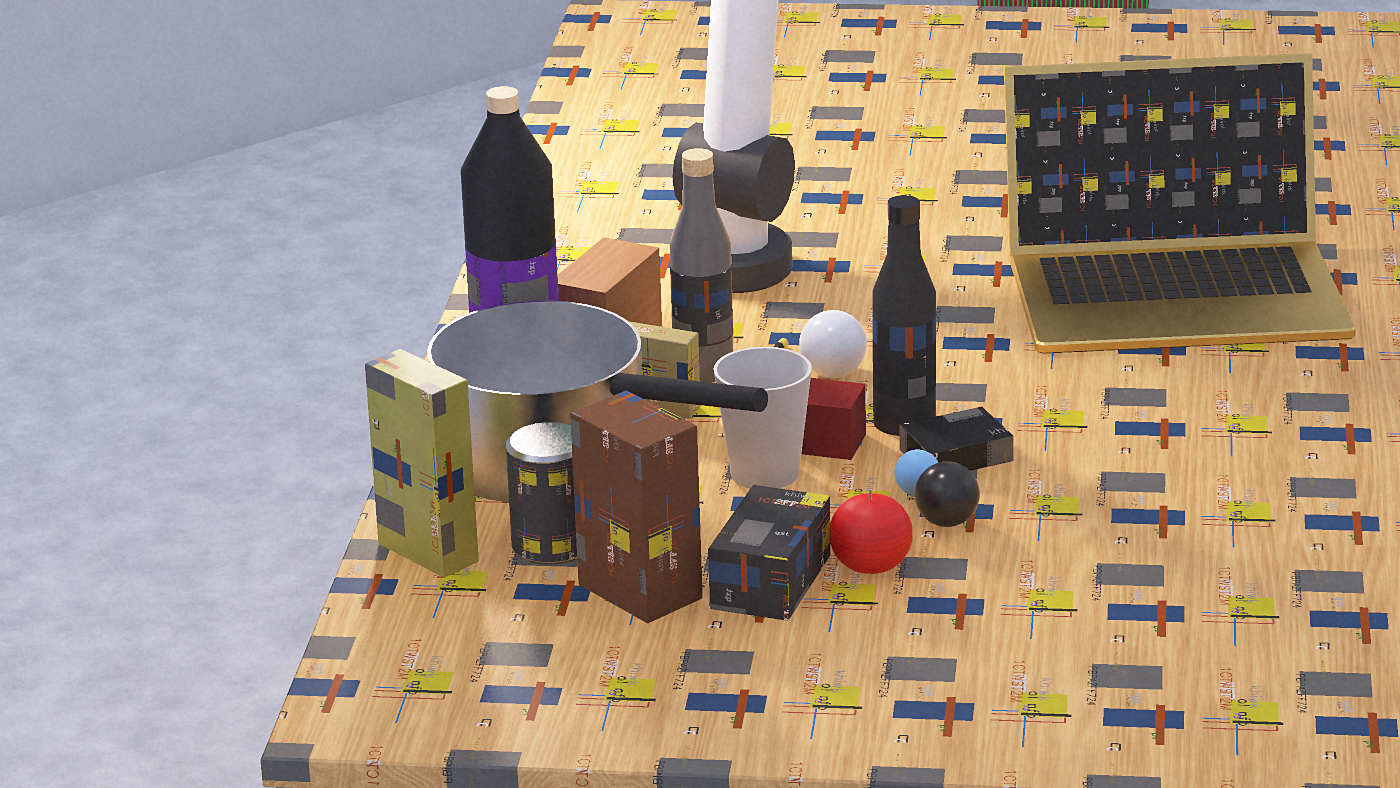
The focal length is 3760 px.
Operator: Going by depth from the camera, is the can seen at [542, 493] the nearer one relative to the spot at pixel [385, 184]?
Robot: Yes.
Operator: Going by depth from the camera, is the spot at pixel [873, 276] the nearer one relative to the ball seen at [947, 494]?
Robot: No.
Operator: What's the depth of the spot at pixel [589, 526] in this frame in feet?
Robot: Approx. 10.8 ft.
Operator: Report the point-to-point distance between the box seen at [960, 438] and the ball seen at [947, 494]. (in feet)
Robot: Approx. 0.5 ft.
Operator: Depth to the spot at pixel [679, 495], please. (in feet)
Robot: Approx. 10.7 ft.
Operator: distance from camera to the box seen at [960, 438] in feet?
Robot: Approx. 11.5 ft.
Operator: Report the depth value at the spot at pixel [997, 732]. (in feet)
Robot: Approx. 10.2 ft.
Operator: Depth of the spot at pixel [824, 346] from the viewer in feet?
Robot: Approx. 12.0 ft.
